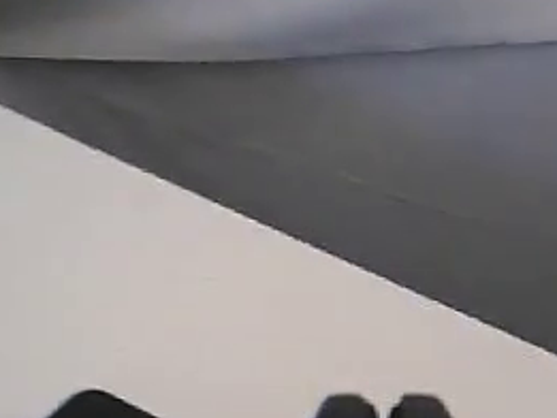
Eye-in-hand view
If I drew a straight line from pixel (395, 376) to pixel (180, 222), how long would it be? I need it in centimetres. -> 17.2
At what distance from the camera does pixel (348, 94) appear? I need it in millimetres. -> 921
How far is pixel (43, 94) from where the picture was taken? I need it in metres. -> 1.020
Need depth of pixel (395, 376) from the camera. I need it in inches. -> 22.5
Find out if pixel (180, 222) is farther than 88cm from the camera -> No
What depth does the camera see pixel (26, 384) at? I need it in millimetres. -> 543
